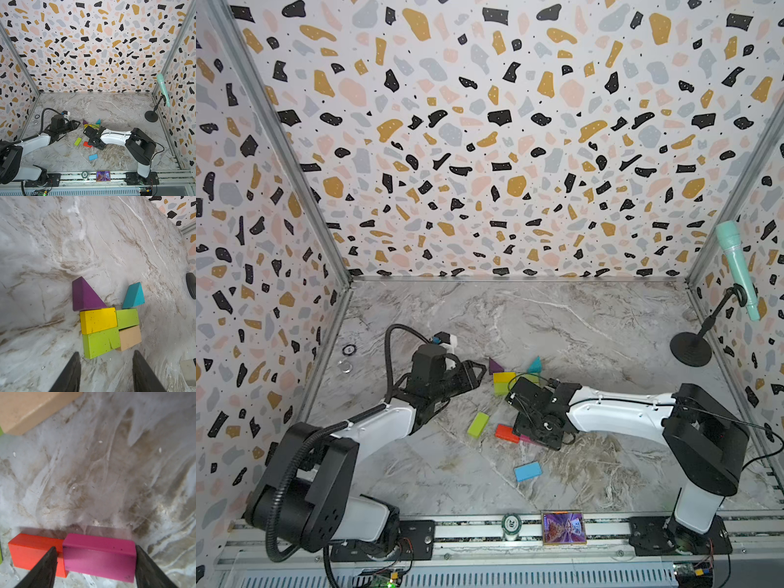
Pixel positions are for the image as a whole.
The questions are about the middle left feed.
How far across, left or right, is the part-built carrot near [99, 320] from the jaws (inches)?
left: 0.4 inches
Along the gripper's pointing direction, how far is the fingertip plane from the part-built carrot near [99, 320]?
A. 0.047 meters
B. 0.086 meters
B
